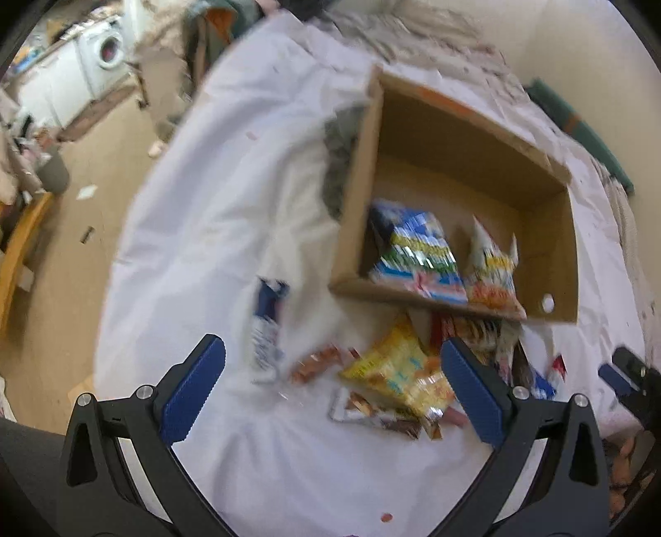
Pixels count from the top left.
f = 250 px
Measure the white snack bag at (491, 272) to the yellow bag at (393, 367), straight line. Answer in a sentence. Taking depth into account, the white snack bag at (491, 272) and the yellow bag at (393, 367) are 14.3 cm apart.
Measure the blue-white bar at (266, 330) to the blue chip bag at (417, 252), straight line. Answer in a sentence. Taking depth into account, the blue-white bar at (266, 330) and the blue chip bag at (417, 252) are 14.2 cm apart.
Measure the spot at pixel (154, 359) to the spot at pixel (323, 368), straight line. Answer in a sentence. Taking depth into account, the spot at pixel (154, 359) and the spot at pixel (323, 368) are 15.4 cm apart.
